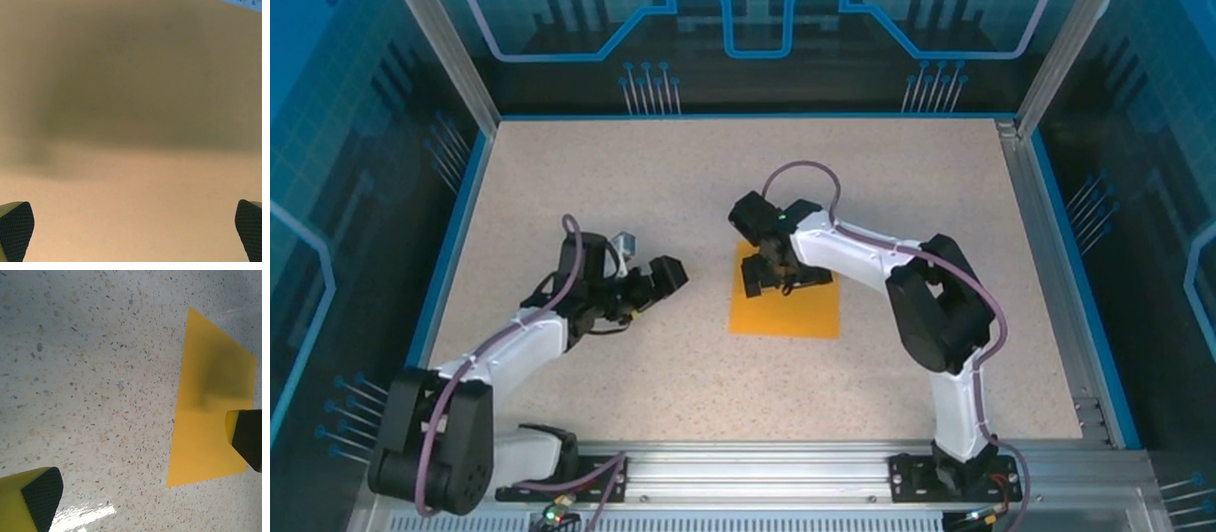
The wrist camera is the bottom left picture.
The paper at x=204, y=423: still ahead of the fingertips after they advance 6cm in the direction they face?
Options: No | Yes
Yes
